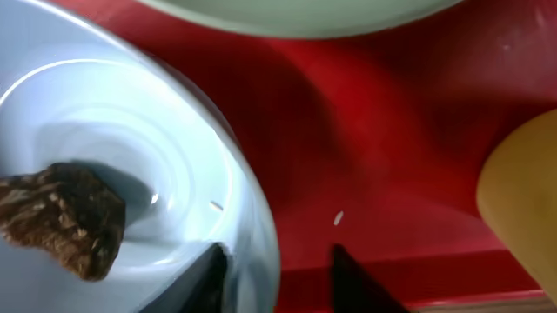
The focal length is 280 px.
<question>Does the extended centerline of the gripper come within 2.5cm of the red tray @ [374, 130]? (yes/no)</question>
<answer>No</answer>
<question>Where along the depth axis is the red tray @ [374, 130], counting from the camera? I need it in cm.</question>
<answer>10.6cm</answer>
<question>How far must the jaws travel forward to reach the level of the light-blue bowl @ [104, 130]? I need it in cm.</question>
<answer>2.5cm</answer>
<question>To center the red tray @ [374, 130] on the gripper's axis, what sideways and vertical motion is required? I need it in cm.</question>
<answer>3.7cm right and 3.5cm up</answer>
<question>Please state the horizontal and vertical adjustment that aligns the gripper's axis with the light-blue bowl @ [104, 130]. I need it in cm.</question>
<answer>6.2cm left and 3.6cm up</answer>
